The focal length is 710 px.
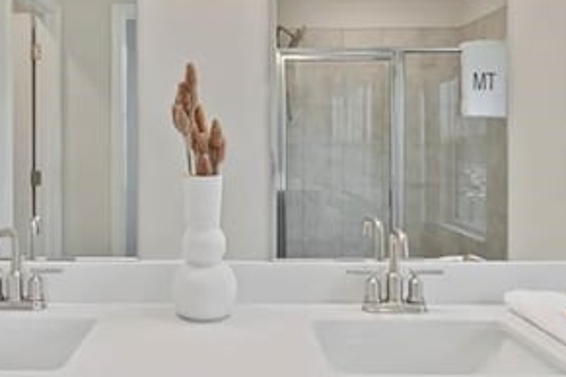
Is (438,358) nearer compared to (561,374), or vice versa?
(561,374)

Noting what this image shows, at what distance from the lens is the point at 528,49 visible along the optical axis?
6.02 ft

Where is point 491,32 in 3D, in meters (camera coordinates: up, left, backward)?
(0.39, -0.51, -1.83)

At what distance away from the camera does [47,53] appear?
1778 mm

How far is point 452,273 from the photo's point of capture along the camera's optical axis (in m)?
1.82

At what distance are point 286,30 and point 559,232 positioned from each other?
2.77 feet

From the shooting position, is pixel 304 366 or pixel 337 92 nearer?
pixel 304 366

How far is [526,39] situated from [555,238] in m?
0.50

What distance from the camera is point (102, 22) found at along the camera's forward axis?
5.81ft

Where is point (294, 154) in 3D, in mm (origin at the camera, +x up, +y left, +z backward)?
(87, -26, -1812)

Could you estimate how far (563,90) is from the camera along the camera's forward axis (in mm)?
1841

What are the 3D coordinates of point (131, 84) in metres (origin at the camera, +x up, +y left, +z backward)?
(0.27, 0.39, -1.78)

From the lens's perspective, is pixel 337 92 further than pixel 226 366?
Yes

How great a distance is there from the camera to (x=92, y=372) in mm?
1208

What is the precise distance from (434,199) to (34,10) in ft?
3.70

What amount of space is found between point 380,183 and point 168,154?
1.78 ft

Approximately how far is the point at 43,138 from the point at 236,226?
547 mm

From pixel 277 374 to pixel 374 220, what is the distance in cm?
68

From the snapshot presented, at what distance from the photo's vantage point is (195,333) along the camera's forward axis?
1492mm

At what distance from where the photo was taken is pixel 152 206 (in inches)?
70.5

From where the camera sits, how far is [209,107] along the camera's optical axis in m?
1.79
